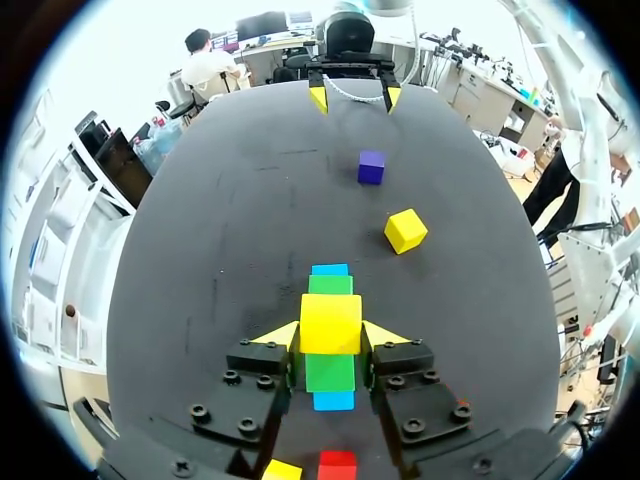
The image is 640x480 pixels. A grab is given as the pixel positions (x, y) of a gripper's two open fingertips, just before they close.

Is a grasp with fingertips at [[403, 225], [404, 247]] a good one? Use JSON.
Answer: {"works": false, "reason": "too_narrow"}

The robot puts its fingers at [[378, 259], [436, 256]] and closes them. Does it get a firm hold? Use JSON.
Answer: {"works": false, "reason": "slips"}

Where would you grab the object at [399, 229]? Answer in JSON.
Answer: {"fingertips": [[400, 209], [407, 267]]}

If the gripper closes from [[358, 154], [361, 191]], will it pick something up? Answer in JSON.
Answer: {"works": true}

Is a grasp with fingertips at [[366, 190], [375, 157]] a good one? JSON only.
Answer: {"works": true}

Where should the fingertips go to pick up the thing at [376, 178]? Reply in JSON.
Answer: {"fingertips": [[349, 169], [388, 174]]}

